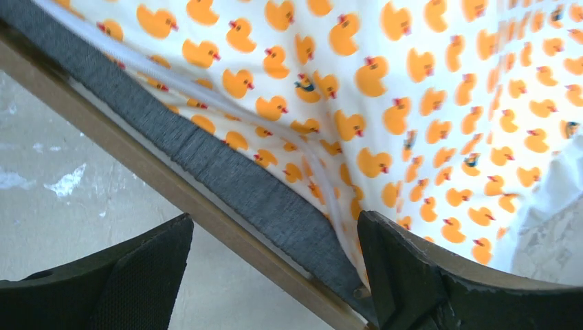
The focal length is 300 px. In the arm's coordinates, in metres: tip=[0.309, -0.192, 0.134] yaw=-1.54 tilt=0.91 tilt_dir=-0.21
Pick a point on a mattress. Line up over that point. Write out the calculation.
Mattress: pixel (284, 216)
Spot straight below the gripper: (262, 207)
Gap right in the image: about 0.015 m
Gap up in the image: about -0.007 m
Image right, in the arm's axes = (cos(yaw), sin(yaw)) = (cos(-1.54), sin(-1.54)) = (0.031, -1.000)
Image up, in the arm's axes = (-sin(yaw), cos(yaw)) = (1.000, 0.031)
Move = gap right * image right + gap up * image up = 0.015 * (0.031, -1.000) + (-0.007) * (1.000, 0.031) = (-0.007, -0.015) m
New position = tip + move = (0.309, -0.192) + (-0.007, -0.015) = (0.302, -0.207) m
Distance to move = sqrt((-0.007)^2 + (-0.015)^2) = 0.017 m
Lined up before moving (within 0.02 m)? 0.017 < 0.02, so yes
